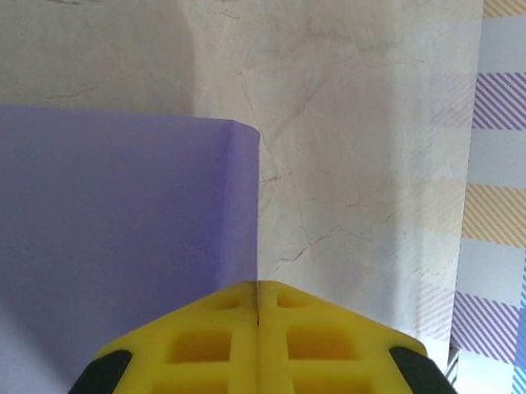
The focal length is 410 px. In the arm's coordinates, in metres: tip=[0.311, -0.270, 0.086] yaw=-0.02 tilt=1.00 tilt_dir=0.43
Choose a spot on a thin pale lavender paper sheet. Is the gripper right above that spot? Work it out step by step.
Thin pale lavender paper sheet: pixel (106, 220)
Going straight down, the gripper lands at: (98, 253)
Error right in the picture: about 0.004 m
Error up in the picture: about 0.010 m
Picture right, in the arm's axes = (cos(yaw), sin(yaw)) = (cos(-0.02), sin(-0.02)) = (1.000, -0.020)
Picture up, in the arm's axes = (-sin(yaw), cos(yaw)) = (0.020, 1.000)
Move = error right * picture right + error up * picture up = 0.004 * (1.000, -0.020) + 0.010 * (0.020, 1.000) = (0.004, 0.010) m
New position = tip + move = (0.311, -0.270) + (0.004, 0.010) = (0.315, -0.260) m
Distance to move = sqrt(0.004^2 + 0.010^2) = 0.011 m
Lined up (within 0.02 m)? 0.011 < 0.02, so yes
